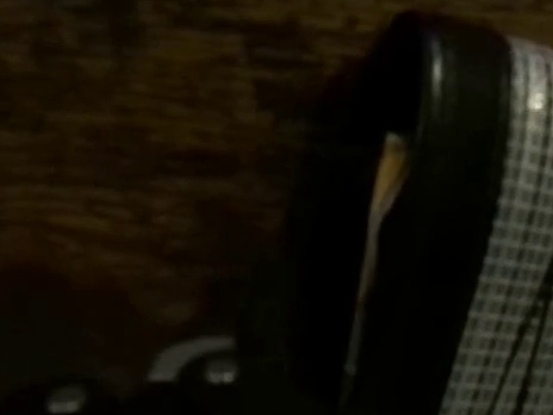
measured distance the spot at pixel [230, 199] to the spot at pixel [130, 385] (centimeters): 4
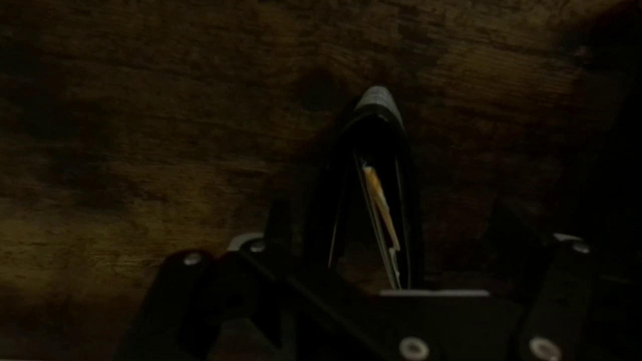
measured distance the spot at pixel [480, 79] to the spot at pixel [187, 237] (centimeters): 21
